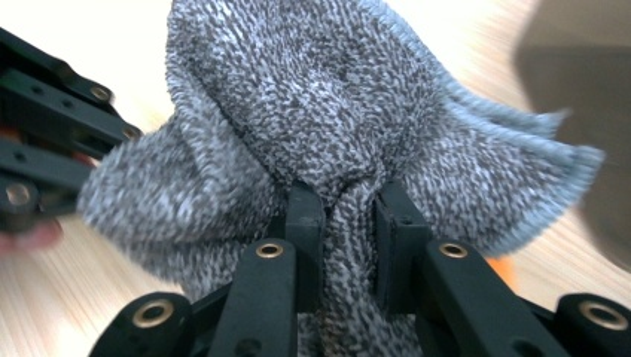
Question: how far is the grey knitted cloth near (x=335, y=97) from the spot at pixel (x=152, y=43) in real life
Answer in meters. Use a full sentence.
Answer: The grey knitted cloth near (x=335, y=97) lies at a distance from the spot at pixel (x=152, y=43) of about 0.260 meters.

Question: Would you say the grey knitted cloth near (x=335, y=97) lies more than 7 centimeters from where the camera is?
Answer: yes

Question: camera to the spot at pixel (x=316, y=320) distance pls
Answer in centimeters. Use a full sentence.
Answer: Relative to the camera, the spot at pixel (x=316, y=320) sits at a depth of 8.3 centimeters.

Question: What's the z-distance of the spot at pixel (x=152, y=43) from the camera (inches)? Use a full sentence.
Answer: The spot at pixel (x=152, y=43) appears at a camera distance of 11.1 inches.

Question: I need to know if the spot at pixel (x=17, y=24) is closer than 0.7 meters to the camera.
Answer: yes

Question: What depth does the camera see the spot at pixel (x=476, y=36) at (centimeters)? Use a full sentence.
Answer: Looking through the camera, the spot at pixel (x=476, y=36) is about 28.6 centimeters away.

